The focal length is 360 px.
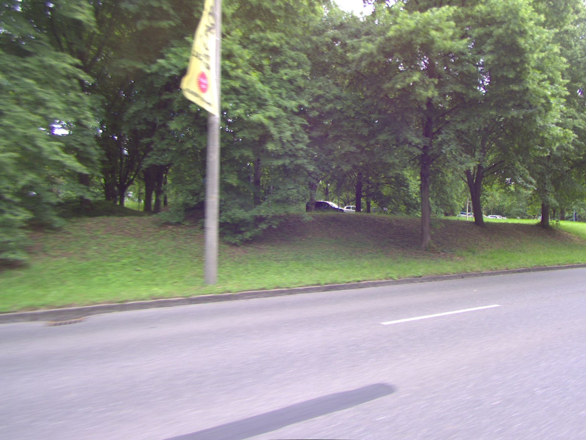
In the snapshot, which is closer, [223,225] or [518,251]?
[223,225]

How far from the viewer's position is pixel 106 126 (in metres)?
17.8

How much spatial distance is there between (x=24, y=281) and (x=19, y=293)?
1077 millimetres

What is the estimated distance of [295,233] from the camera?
14558mm

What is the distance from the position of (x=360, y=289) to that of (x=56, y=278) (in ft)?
22.9

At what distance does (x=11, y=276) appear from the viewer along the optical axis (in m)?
8.28

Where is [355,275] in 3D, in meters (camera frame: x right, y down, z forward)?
(1.66, 1.42, 9.51)

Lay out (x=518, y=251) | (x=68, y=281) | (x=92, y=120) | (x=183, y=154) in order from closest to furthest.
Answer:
(x=68, y=281) < (x=92, y=120) < (x=183, y=154) < (x=518, y=251)

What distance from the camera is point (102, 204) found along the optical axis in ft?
63.5

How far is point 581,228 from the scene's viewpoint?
26230 mm

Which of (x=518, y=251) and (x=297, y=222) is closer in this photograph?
(x=297, y=222)

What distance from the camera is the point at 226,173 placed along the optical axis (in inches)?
474

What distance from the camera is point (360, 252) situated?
13.7 m

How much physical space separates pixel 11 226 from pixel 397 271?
9.88 m

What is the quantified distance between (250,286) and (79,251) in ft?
17.7

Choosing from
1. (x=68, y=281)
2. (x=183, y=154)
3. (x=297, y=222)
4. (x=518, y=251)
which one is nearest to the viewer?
(x=68, y=281)

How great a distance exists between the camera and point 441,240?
17364 millimetres

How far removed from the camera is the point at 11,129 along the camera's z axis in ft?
27.4

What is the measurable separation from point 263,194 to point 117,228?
16.3ft

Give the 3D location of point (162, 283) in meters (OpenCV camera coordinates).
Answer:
(-2.97, 1.40, 8.44)

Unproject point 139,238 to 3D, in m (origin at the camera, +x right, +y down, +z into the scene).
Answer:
(-4.95, 0.56, 11.97)

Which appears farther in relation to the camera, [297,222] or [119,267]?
[297,222]

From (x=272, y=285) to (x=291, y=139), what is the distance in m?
5.91
